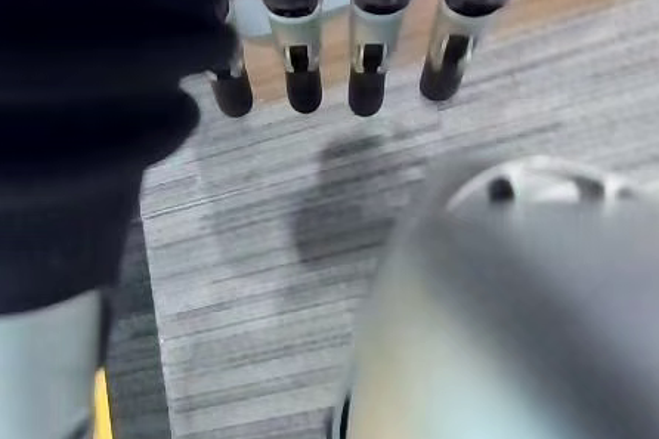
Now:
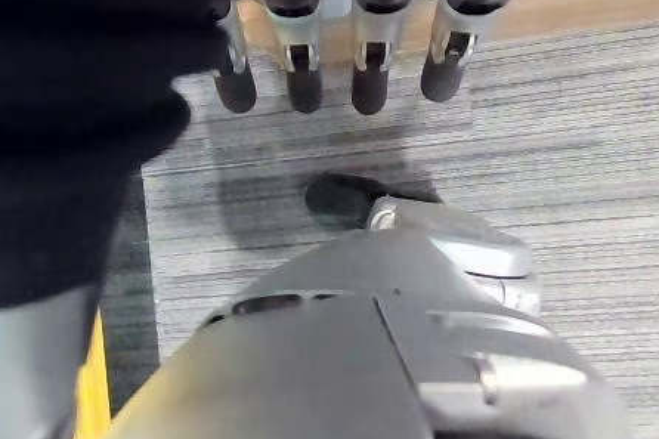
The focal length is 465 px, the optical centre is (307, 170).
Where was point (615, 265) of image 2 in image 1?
hidden
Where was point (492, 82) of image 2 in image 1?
hidden
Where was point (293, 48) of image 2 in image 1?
on the gripper
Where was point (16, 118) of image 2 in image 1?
on the gripper
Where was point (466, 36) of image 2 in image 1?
on the gripper
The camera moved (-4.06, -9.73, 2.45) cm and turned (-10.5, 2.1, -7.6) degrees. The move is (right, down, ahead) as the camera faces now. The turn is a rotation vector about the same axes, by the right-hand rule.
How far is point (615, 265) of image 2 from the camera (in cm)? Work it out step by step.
Same point in image 1: hidden, so can't triangulate
Depth ≈ 59.9 cm
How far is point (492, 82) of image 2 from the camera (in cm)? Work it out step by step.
Same point in image 1: hidden, so can't triangulate
Depth ≈ 61.5 cm
